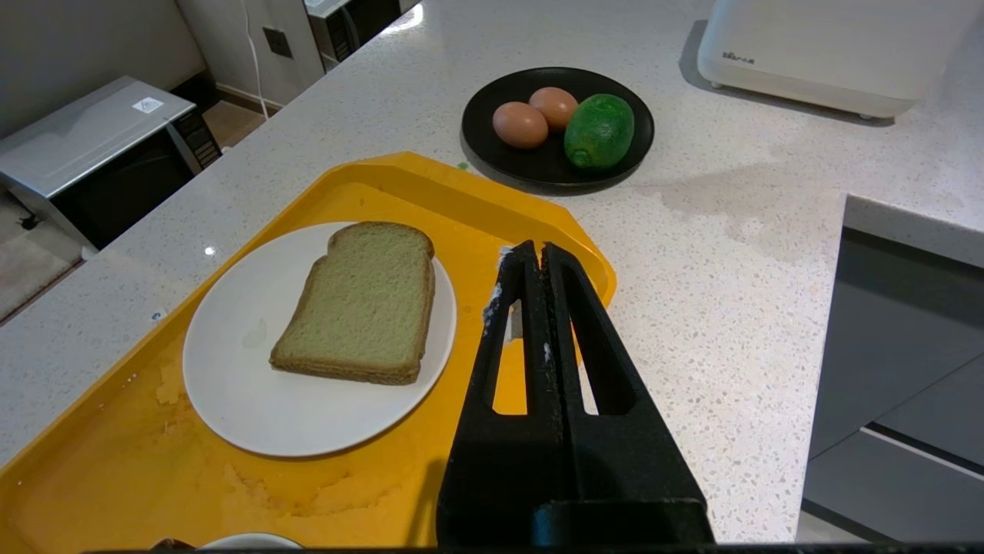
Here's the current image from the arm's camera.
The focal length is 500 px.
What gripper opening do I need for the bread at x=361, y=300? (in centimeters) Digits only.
10.5

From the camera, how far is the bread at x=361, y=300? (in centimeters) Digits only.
38.7

